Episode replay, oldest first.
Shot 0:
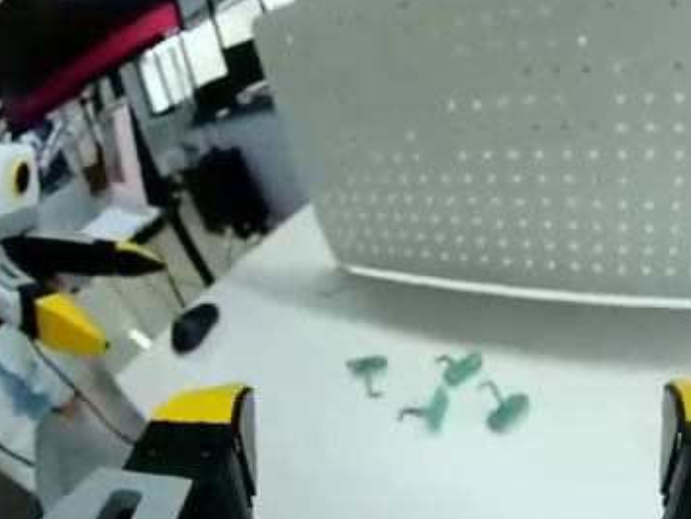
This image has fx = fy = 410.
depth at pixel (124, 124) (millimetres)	773
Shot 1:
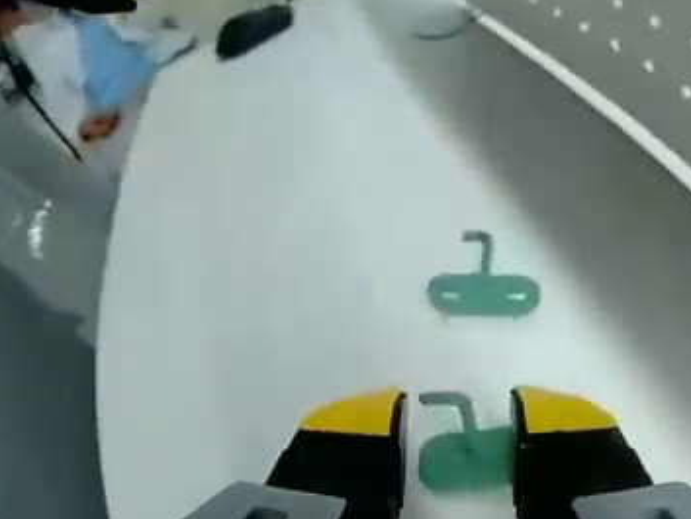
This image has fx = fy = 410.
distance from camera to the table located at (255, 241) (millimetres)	240
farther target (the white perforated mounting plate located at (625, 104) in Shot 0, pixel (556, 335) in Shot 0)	pixel (556, 335) in Shot 0
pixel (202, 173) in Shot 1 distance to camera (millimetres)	303
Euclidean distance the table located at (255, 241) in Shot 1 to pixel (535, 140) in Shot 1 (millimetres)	171
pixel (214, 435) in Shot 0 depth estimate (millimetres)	88
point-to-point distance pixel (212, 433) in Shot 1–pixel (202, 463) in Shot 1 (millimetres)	16
